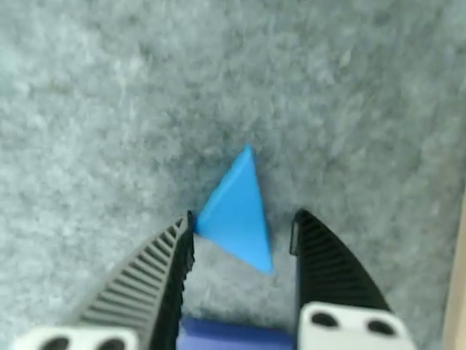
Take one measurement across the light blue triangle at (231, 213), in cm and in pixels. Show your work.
Real size ≈ 2.5 cm
Edges: (195, 220), (263, 208)
Size in the image = √((263 - 195)² + (220 - 208)²) = 69 px
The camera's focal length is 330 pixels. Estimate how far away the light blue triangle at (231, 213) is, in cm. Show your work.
Distance = focal length × real size / size in the image = 330 × 2.5 / 69 = 12.0 cm
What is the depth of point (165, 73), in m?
0.100
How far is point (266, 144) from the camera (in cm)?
11.1
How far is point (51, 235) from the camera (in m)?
0.119
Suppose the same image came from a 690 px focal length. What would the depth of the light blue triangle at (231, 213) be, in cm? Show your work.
Distance = focal length × real size / size in the image = 690 × 2.5 / 69 = 25.0 cm
